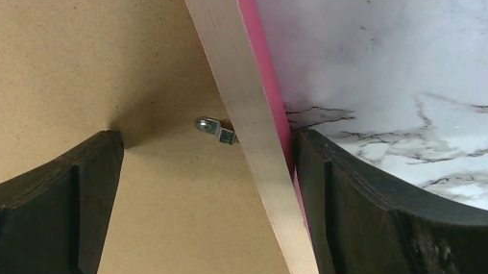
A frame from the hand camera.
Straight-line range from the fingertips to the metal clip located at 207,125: 7 mm.
